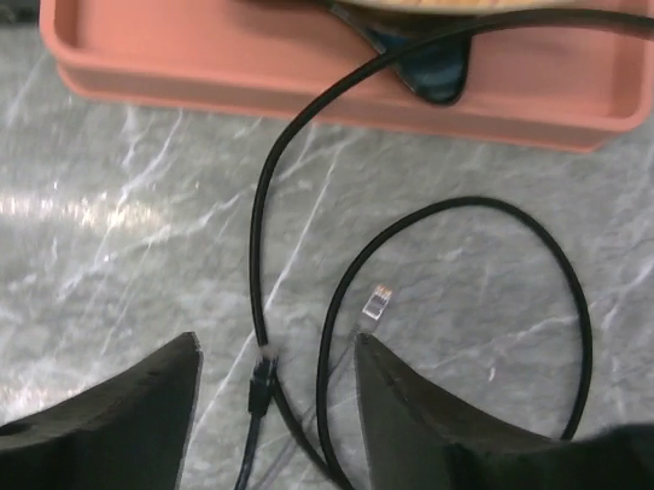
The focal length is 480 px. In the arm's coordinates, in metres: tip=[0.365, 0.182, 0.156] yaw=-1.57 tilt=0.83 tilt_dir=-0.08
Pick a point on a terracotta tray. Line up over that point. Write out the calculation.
Terracotta tray: pixel (571, 89)
Spot straight below the gripper: (266, 306)
Error right in the picture ≈ 0.189 m
Error up in the picture ≈ 0.136 m
Picture right, in the arm's axes = (cos(yaw), sin(yaw)) = (cos(-1.57), sin(-1.57)) = (0.001, -1.000)
Picture up, in the arm's axes = (-sin(yaw), cos(yaw)) = (1.000, 0.001)
Move = error right * picture right + error up * picture up = 0.189 * (0.001, -1.000) + 0.136 * (1.000, 0.001) = (0.136, -0.189) m
Target = tip + move = (0.365, 0.182) + (0.136, -0.189) = (0.501, -0.007) m
Distance to move = sqrt(0.136^2 + (-0.189)^2) = 0.233 m
Lined up before the move (within 0.02 m)? 0.233 >= 0.02, so no
